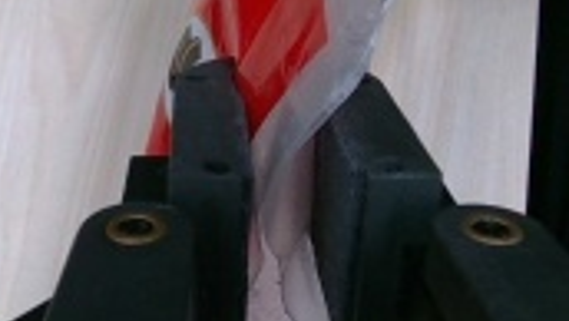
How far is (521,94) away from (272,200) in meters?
0.314

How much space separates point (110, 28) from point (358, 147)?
32.2 cm

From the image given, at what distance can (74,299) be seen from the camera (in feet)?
0.217

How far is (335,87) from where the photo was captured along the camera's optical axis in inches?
3.82

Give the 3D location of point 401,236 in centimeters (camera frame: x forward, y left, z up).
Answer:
(8.7, -1.4, -0.9)

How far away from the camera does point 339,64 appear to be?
96 millimetres

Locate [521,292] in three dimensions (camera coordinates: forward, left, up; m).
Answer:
(0.070, -0.022, -0.012)

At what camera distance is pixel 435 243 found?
0.080 m

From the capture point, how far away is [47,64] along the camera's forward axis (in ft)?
1.246

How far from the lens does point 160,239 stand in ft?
0.250

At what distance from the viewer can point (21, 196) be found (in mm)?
363

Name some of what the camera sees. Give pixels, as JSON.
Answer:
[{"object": "crumpled bag", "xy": [276, 8]}]

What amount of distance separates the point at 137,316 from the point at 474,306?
3.1cm

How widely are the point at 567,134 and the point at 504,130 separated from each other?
0.104 m

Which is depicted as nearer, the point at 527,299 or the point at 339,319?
the point at 527,299

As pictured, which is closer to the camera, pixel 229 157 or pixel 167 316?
pixel 167 316

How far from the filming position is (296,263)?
0.117 m

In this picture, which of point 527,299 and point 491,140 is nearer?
point 527,299
